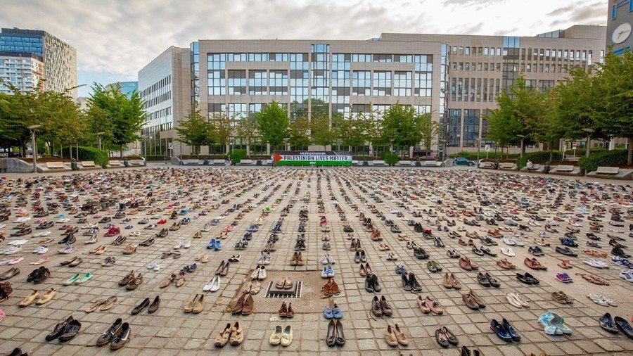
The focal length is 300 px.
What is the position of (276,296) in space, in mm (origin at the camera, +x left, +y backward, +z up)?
(645, -4816, -1923)

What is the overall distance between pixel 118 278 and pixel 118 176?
75.1 feet

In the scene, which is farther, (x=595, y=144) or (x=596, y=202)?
(x=595, y=144)

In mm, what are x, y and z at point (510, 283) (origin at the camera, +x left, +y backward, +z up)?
(-3396, -5184, -1849)

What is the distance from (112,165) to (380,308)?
139ft

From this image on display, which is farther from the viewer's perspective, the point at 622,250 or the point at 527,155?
the point at 527,155

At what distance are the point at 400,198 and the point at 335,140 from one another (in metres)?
40.9

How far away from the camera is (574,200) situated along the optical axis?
13.9 metres

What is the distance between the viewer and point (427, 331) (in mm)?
3867

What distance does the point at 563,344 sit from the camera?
3.57 meters

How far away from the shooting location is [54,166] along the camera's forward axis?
27672 millimetres

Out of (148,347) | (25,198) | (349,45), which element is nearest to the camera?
(148,347)

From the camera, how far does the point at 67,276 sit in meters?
5.34

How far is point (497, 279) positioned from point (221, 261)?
17.4 feet

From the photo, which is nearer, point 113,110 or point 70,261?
point 70,261

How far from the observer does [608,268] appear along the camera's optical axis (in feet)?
19.1

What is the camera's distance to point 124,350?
3.47m

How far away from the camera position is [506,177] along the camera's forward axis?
83.6ft

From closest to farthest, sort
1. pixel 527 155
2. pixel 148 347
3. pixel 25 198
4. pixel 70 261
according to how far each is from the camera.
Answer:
pixel 148 347
pixel 70 261
pixel 25 198
pixel 527 155

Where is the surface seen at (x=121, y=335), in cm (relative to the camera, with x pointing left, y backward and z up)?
(238, -361, -191)

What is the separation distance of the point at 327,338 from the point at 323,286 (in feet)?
4.65

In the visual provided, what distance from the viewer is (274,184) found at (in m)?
20.0

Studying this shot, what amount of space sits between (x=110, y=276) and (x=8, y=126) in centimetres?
3524
